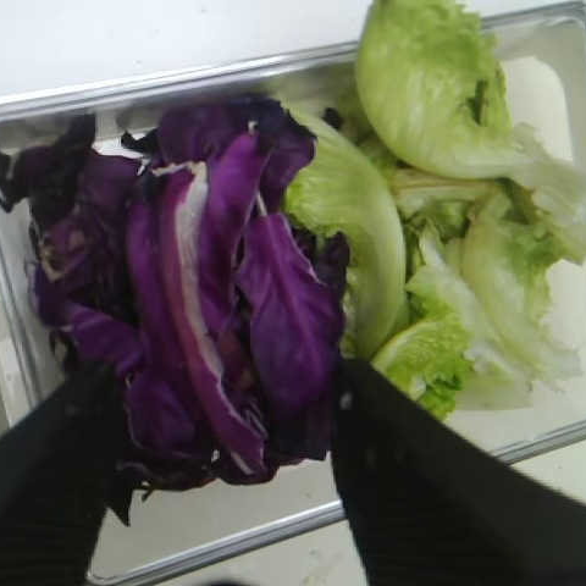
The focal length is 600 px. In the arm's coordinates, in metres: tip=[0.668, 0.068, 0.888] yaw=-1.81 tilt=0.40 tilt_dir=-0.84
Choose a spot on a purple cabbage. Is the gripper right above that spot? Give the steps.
Purple cabbage: pixel (210, 307)
Where the gripper would land: (182, 352)
Offset right in the picture ≈ 0.010 m
Offset up in the picture ≈ 0.012 m
Picture right, in the arm's axes = (cos(yaw), sin(yaw)) = (cos(-1.81), sin(-1.81)) = (-0.237, -0.972)
Picture up, in the arm's axes = (-sin(yaw), cos(yaw)) = (0.972, -0.237)
Move = offset right · picture right + offset up · picture up = 0.010 · (-0.237, -0.972) + 0.012 · (0.972, -0.237) = (0.009, -0.013) m
Target = tip + move = (0.668, 0.068) + (0.009, -0.013) = (0.677, 0.055) m
Length of the move = √(0.009² + (-0.013)²) = 0.016 m
Lined up (within 0.02 m)? 0.016 < 0.02, so yes
